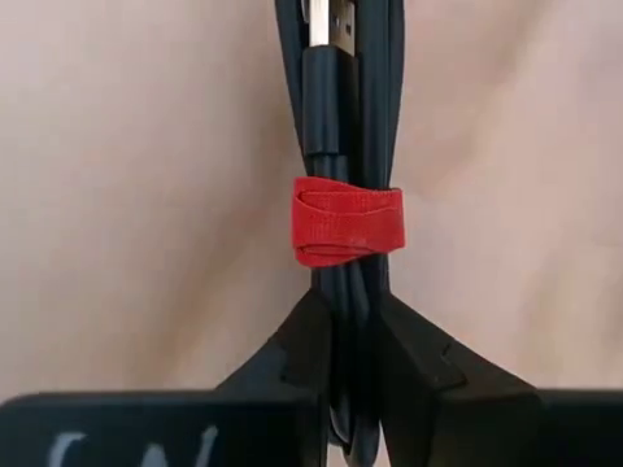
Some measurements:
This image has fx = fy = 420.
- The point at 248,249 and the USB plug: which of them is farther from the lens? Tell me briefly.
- The point at 248,249 is deeper.
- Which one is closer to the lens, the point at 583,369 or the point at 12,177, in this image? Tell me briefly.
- The point at 12,177 is nearer the lens.
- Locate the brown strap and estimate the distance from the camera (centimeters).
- I can't tell, because I don't see any brown strap.
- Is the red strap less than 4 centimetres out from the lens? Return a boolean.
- false
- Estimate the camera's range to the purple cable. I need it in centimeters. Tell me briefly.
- I can't answer that: there isn't a purple cable in the photo.
